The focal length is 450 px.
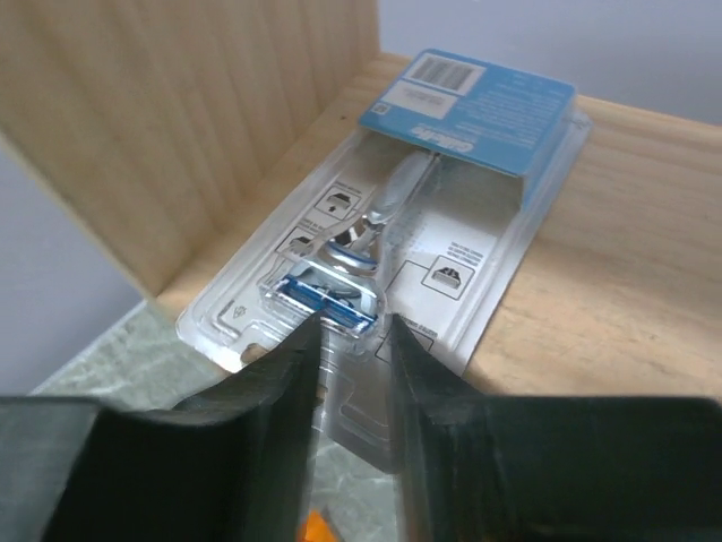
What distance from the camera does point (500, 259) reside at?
175 mm

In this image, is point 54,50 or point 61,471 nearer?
point 61,471

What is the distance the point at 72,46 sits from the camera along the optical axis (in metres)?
0.123

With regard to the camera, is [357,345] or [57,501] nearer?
[57,501]

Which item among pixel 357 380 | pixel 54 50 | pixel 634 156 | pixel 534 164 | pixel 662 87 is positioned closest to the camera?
pixel 54 50

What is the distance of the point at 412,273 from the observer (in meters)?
0.176

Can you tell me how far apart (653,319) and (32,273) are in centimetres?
43.5

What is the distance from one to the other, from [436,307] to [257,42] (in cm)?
12.7

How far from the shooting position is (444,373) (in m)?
0.091

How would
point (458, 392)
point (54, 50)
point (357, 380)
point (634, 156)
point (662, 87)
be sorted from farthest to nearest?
point (662, 87) > point (634, 156) > point (357, 380) > point (54, 50) > point (458, 392)

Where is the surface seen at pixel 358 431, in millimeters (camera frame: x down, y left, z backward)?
(52, 1, -144)

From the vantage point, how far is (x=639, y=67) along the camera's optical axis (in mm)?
394

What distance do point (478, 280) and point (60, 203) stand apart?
0.145 m

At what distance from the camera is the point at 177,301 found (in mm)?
179

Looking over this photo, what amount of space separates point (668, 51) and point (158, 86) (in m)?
0.415

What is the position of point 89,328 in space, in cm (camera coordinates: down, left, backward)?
(5.6, 26.4, -43.5)

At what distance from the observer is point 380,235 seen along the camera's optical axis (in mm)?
175

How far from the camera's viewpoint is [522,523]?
0.093 feet

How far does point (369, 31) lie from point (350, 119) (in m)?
0.059

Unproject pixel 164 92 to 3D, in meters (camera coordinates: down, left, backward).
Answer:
(-0.061, 0.068, -0.153)

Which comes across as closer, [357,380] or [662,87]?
[357,380]

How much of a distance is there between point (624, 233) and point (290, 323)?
0.460 feet

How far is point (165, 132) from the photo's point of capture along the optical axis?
16.0 centimetres
